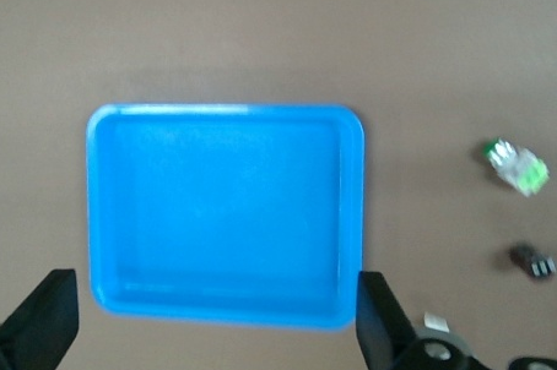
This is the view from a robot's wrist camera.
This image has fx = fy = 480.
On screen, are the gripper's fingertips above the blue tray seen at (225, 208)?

No.

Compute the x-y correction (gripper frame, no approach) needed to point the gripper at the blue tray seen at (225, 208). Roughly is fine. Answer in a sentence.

To line the gripper up with the blue tray seen at (225, 208) in its own frame, it should move 2 cm left and 9 cm down.

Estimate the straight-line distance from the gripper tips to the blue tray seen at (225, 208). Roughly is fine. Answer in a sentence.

Distance from the claw tips to the blue tray is estimated at 43 cm.

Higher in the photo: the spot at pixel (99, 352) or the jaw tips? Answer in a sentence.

In the photo, the jaw tips appear higher than the spot at pixel (99, 352).

